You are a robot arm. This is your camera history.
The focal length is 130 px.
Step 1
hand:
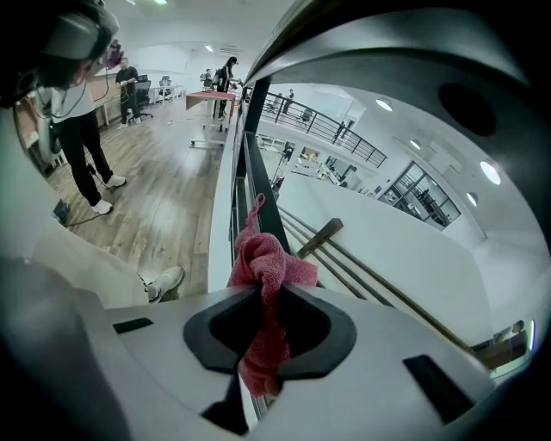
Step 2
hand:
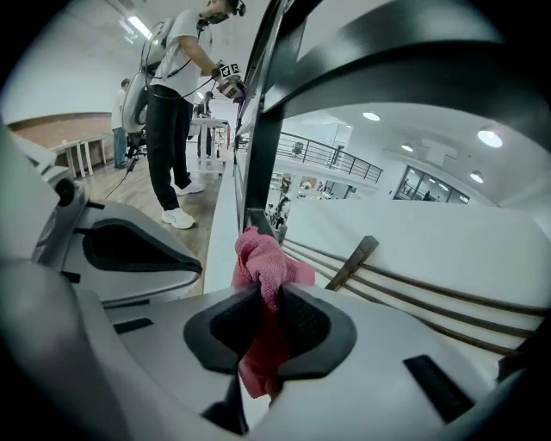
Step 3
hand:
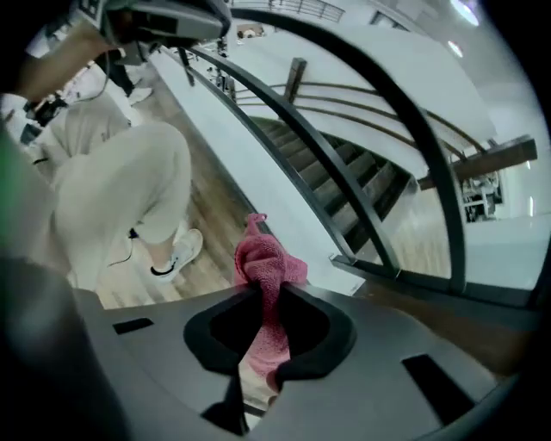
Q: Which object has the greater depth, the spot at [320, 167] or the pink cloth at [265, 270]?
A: the spot at [320, 167]
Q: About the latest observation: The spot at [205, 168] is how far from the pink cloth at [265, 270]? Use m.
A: about 0.74 m
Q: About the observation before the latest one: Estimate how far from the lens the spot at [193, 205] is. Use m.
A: about 1.06 m
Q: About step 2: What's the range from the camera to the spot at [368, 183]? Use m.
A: about 6.06 m
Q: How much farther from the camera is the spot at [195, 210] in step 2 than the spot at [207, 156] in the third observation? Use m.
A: 0.34 m
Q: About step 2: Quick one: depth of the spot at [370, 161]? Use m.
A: about 5.63 m
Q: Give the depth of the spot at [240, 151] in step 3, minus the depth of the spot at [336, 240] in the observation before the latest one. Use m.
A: -1.38 m
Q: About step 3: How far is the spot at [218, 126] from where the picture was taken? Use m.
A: about 0.59 m
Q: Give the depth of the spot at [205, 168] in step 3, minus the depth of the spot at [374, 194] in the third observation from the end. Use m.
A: -5.92 m
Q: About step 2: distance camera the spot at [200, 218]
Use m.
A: about 0.92 m
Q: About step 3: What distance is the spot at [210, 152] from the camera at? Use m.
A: about 0.65 m
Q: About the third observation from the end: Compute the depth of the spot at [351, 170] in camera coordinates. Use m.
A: about 8.24 m
